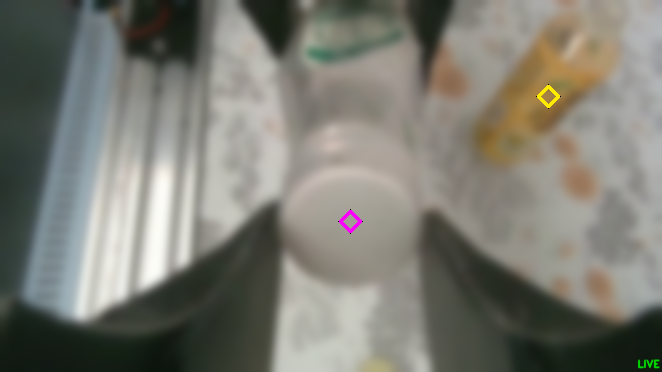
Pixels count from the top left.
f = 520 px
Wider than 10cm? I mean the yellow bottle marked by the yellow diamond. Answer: no
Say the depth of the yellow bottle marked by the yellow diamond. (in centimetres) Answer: approx. 40.8cm
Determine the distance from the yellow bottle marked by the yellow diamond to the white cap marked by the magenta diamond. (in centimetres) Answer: approx. 31.8cm
